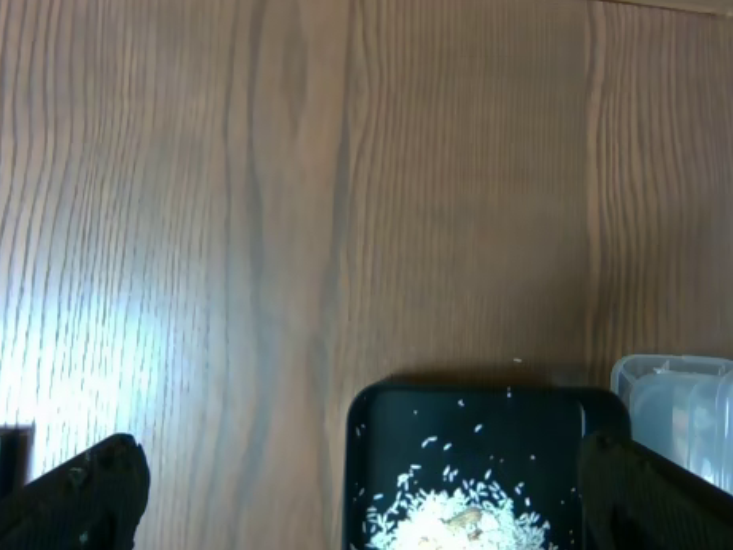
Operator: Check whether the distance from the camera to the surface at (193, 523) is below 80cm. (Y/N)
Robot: Y
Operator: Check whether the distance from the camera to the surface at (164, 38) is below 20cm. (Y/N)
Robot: N
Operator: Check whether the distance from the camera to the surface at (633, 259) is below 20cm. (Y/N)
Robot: N
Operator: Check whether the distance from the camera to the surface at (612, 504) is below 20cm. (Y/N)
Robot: Y
